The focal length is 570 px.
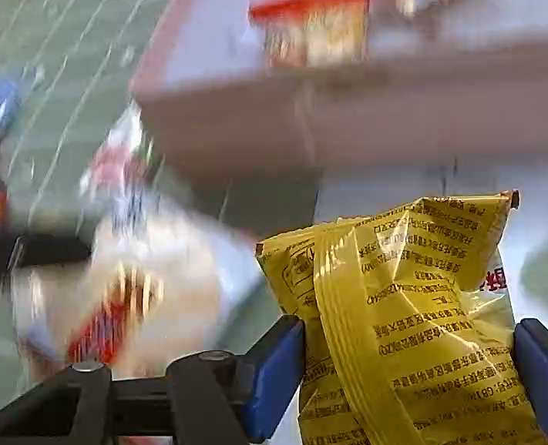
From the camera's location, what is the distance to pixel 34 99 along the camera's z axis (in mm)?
424

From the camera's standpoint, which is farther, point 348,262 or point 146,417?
point 348,262

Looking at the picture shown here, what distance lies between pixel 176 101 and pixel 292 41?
8.9 centimetres

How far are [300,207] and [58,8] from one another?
0.383m

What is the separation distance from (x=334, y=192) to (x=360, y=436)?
0.159 meters

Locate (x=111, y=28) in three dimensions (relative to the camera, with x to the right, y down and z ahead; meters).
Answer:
(-0.137, -0.152, 0.435)

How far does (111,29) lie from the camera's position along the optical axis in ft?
1.420

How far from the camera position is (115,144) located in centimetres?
30.3

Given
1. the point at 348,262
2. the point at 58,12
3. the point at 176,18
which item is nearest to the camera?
the point at 348,262

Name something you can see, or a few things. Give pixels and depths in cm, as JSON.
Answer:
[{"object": "open box", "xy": [371, 128], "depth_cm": 23.2}, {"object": "yellow packet", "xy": [401, 328], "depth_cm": 11.4}]

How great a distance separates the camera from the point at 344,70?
0.208m

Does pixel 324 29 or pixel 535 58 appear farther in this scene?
pixel 324 29

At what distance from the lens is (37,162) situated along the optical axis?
376mm

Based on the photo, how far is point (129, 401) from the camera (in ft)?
0.297

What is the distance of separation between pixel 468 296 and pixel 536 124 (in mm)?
121

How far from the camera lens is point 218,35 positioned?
32.2 centimetres

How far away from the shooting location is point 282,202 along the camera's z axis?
10.61 inches

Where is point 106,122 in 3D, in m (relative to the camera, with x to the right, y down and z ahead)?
(-0.112, -0.063, 0.364)
